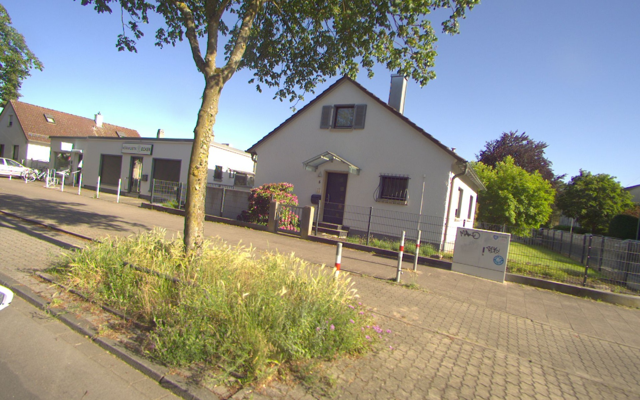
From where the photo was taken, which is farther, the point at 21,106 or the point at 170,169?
the point at 21,106

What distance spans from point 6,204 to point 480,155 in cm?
4635

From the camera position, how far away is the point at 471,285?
681 cm

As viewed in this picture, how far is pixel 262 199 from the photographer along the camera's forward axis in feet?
38.6

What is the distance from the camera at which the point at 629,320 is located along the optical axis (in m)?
5.72

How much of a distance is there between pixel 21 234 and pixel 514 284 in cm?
1101

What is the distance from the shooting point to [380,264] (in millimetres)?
7899

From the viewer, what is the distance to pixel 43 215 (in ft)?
32.4

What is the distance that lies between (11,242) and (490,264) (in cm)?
995

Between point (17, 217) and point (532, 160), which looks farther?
point (532, 160)

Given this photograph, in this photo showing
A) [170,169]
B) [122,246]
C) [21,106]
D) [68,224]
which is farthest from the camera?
[21,106]

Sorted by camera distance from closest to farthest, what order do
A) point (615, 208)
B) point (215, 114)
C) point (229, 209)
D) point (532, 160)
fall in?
point (215, 114) < point (229, 209) < point (532, 160) < point (615, 208)

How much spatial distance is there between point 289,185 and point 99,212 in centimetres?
723

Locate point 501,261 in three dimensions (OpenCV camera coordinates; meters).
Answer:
(4.03, 1.14, 7.38)

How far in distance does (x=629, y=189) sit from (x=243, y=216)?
2733 inches

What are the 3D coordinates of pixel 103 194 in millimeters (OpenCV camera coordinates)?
(-13723, -883, 20689)

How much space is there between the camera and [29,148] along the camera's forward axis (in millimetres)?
27669

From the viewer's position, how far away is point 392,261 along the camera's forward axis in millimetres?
8371

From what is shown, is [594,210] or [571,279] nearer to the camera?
[571,279]

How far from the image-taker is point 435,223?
11.2 metres

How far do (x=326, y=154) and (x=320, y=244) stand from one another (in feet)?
15.5

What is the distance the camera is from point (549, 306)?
6.04 m

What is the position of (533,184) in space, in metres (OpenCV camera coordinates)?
(14.88, -1.64, 23.04)
